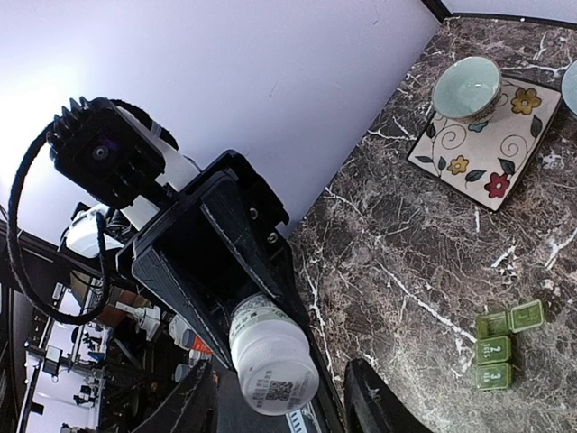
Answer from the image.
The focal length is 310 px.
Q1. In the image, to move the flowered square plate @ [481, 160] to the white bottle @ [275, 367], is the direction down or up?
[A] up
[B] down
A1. [B]

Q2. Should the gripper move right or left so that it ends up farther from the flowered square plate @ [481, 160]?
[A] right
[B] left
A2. [B]

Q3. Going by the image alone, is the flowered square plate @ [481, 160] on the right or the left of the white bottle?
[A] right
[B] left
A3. [A]

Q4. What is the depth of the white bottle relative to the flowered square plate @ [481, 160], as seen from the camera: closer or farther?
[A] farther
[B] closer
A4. [B]

